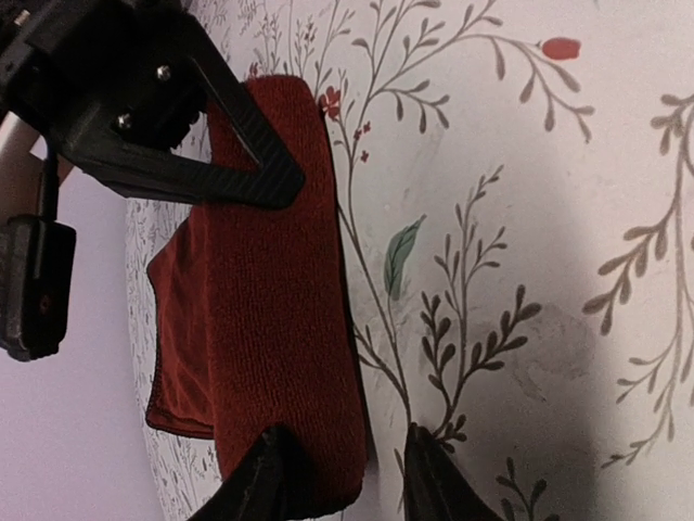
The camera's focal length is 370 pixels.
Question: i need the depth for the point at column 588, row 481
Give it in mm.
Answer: approx. 63 mm

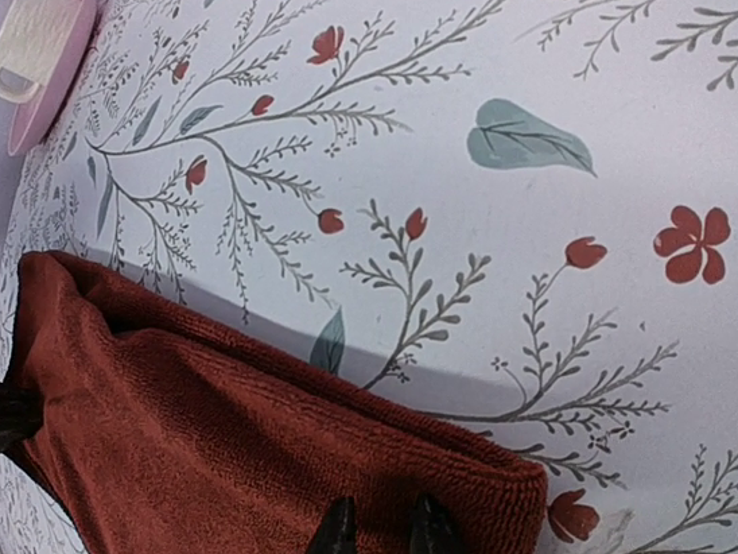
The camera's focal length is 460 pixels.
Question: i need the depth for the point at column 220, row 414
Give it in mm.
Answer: approx. 128 mm

